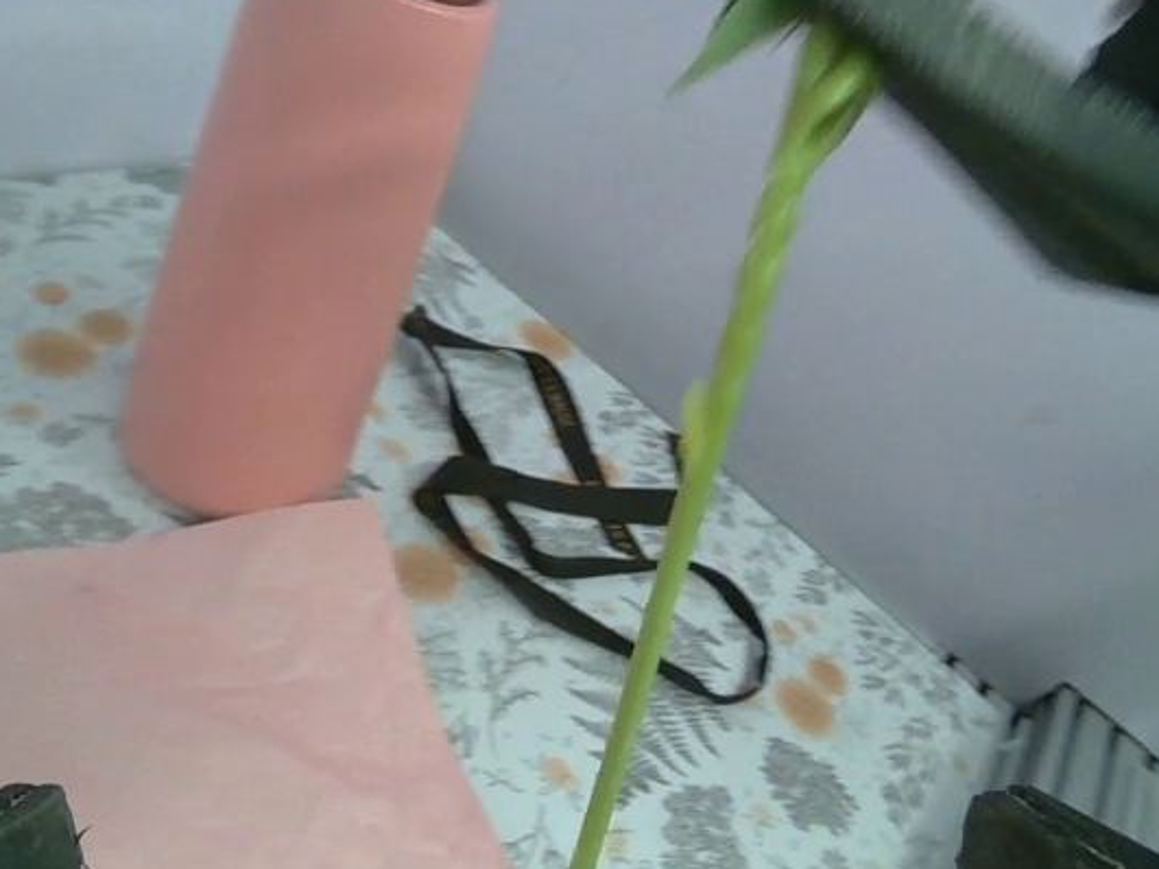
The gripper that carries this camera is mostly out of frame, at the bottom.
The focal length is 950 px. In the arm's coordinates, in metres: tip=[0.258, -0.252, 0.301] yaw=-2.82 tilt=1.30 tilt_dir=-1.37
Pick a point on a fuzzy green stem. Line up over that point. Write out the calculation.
Fuzzy green stem: at (837, 84)
Going straight down, the gripper lands: below the picture
Error right in the picture ≈ 0.023 m
Error up in the picture ≈ 0.086 m
Picture right, in the arm's axes = (cos(yaw), sin(yaw)) = (cos(-2.82), sin(-2.82)) = (-0.949, -0.316)
Picture up, in the arm's axes = (-sin(yaw), cos(yaw)) = (0.316, -0.949)
Move = error right × picture right + error up × picture up = 0.023 × (-0.949, -0.316) + 0.086 × (0.316, -0.949) = (0.005, -0.089) m
Goal = tip + move = (0.258, -0.252) + (0.005, -0.089) = (0.263, -0.341) m
Length of the move = √(0.005² + (-0.089)²) = 0.089 m
Lined up before the move (within 0.02 m)? 0.089 ≥ 0.02, so no
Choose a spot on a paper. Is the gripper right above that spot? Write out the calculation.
Paper: at (175, 673)
Going straight down, the gripper lands: below the picture
Error right in the picture ≈ -0.044 m
Error up in the picture ≈ 0.211 m
Picture right, in the arm's axes = (cos(yaw), sin(yaw)) = (cos(-2.82), sin(-2.82)) = (-0.949, -0.316)
Picture up, in the arm's axes = (-sin(yaw), cos(yaw)) = (0.316, -0.949)
Move = error right × picture right + error up × picture up = -0.044 × (-0.949, -0.316) + 0.211 × (0.316, -0.949) = (0.108, -0.186) m
Goal = tip + move = (0.258, -0.252) + (0.108, -0.186) = (0.366, -0.438) m
Length of the move = √(0.108² + (-0.186)²) = 0.215 m
Lined up (within 0.02 m)? 0.215 ≥ 0.02, so no
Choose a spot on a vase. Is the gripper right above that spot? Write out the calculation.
Vase: at (341, 103)
Going straight down, the gripper lands: below the picture
Error right in the picture ≈ -0.046 m
Error up in the picture ≈ 0.305 m
Picture right, in the arm's axes = (cos(yaw), sin(yaw)) = (cos(-2.82), sin(-2.82)) = (-0.949, -0.316)
Picture up, in the arm's axes = (-sin(yaw), cos(yaw)) = (0.316, -0.949)
Move = error right × picture right + error up × picture up = -0.046 × (-0.949, -0.316) + 0.305 × (0.316, -0.949) = (0.140, -0.275) m
Goal = tip + move = (0.258, -0.252) + (0.140, -0.275) = (0.398, -0.527) m
Length of the move = √(0.140² + (-0.275)²) = 0.309 m
Lined up (within 0.02 m)? 0.309 ≥ 0.02, so no
